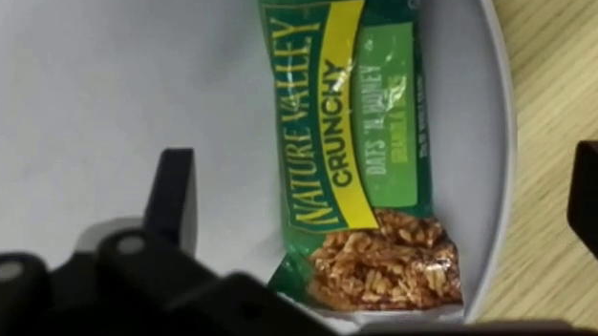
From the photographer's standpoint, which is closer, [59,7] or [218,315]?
[218,315]

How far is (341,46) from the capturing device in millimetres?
167

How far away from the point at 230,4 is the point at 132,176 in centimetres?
6.0

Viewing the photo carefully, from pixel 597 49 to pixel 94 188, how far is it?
0.506ft

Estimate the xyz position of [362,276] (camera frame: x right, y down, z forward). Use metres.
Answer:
(0.018, 0.031, 0.209)

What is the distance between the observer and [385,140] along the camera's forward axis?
18.1 centimetres

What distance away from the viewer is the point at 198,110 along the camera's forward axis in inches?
7.91

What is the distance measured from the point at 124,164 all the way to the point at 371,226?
0.244ft

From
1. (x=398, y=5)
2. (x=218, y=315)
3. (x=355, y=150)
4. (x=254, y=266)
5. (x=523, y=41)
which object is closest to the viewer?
(x=218, y=315)

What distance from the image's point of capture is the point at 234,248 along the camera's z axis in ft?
0.73

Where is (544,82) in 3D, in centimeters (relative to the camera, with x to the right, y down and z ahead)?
(7.2, -2.6, 21.0)

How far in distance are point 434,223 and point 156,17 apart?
100 millimetres

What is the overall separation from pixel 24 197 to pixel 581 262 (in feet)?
0.58

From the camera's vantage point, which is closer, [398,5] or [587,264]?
[398,5]

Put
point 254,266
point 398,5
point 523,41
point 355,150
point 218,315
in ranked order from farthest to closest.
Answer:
point 254,266 → point 523,41 → point 355,150 → point 398,5 → point 218,315

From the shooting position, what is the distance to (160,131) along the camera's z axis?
0.20m

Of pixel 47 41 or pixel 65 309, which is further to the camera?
pixel 47 41

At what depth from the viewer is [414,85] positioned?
172 millimetres

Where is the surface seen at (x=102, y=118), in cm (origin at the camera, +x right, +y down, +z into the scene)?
(-5.7, -1.4, 20.0)

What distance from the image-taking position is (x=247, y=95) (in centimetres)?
20.0

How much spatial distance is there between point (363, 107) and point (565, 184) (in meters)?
0.09

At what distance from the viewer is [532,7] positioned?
0.655ft

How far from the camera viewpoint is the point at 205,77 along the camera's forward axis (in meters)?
0.20
